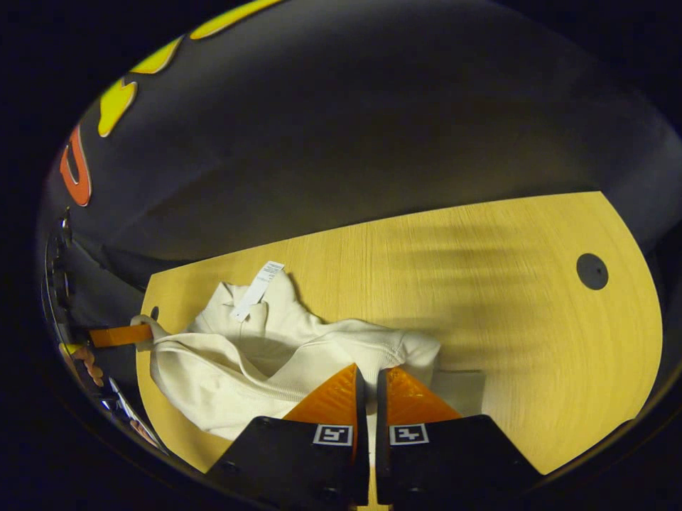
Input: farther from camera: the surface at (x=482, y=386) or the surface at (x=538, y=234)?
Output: the surface at (x=538, y=234)
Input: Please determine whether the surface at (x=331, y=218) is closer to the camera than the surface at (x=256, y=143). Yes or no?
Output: no
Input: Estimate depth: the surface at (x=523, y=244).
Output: approximately 19.4 centimetres
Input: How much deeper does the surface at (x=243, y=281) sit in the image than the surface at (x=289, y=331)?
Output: approximately 9.4 centimetres
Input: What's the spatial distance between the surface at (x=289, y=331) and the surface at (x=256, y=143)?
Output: approximately 24.3 centimetres
